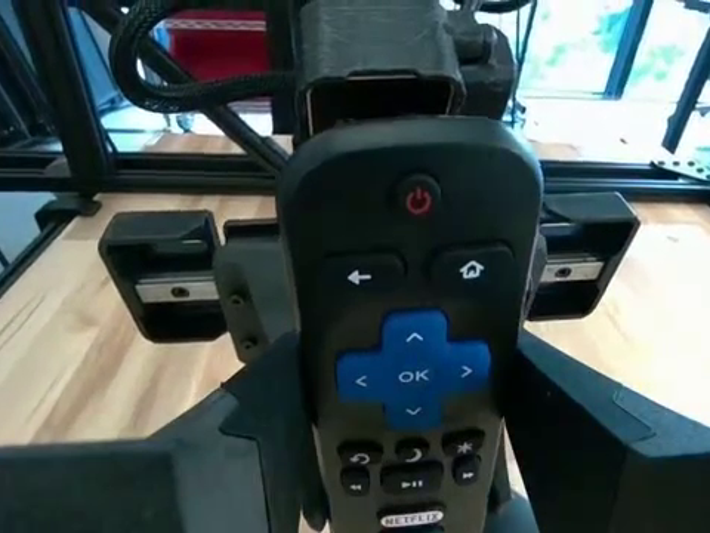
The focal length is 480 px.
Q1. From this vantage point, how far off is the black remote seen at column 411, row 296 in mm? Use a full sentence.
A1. Along the camera's viewing axis, the black remote seen at column 411, row 296 is 80 millimetres out.

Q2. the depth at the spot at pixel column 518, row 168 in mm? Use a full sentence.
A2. The distance between the lens and the spot at pixel column 518, row 168 is 71 millimetres.

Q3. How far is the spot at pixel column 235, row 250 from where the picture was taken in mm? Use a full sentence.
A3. The spot at pixel column 235, row 250 is at a depth of 153 millimetres.

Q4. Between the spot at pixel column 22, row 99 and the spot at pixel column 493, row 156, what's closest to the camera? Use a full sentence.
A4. Looking at the spot at pixel column 22, row 99 and the spot at pixel column 493, row 156, the camera sits closer to the spot at pixel column 493, row 156.

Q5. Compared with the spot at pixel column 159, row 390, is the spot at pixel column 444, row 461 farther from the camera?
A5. no

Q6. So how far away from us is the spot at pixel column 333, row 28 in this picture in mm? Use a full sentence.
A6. The spot at pixel column 333, row 28 lies at roughly 85 millimetres from the camera.

